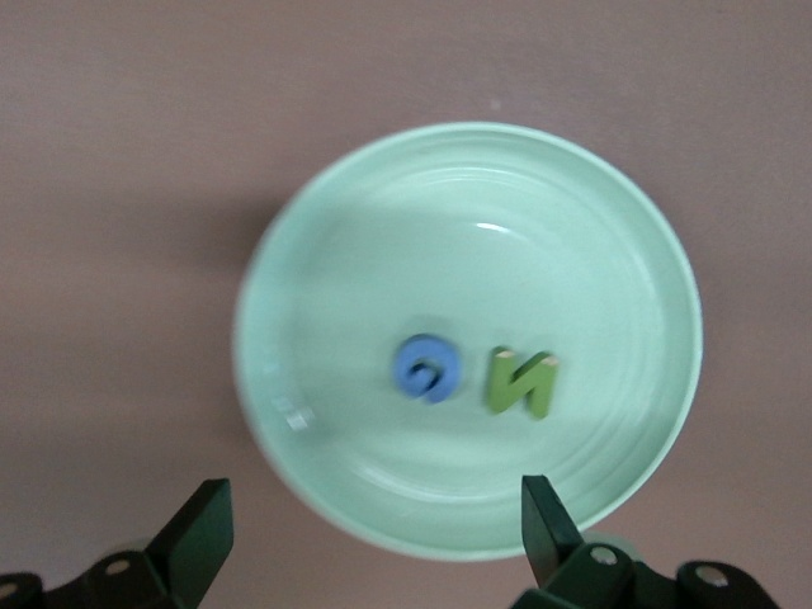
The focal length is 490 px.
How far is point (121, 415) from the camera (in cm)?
25.0
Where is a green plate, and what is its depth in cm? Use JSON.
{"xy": [480, 235], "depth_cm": 21.4}
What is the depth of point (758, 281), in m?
0.219
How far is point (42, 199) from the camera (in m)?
0.225
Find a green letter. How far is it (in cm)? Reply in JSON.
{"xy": [509, 383], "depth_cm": 22.6}
